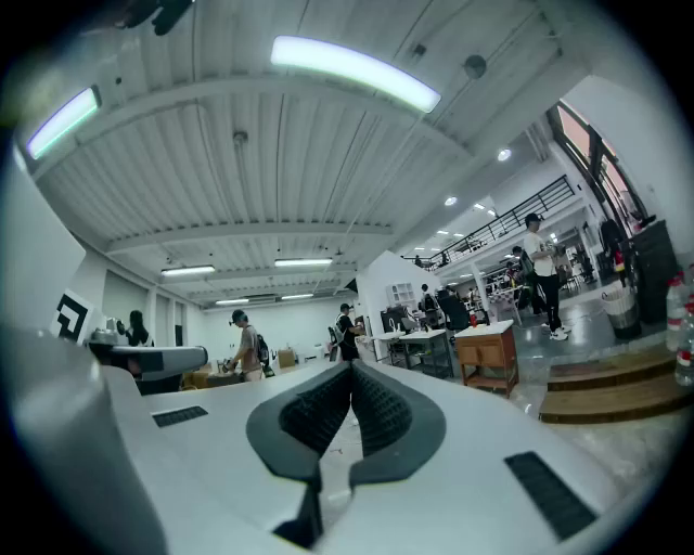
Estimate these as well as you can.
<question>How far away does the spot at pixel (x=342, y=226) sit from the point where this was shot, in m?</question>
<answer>2.88</answer>
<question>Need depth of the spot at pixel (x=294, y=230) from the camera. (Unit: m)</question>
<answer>2.50</answer>
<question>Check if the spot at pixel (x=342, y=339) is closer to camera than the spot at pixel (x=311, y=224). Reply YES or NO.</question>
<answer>NO</answer>
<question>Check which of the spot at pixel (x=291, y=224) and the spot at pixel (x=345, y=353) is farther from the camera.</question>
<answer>spot at pixel (x=345, y=353)</answer>
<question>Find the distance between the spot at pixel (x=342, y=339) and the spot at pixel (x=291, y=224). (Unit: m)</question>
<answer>2.29</answer>
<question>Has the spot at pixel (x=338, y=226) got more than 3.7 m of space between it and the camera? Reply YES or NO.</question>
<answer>NO</answer>
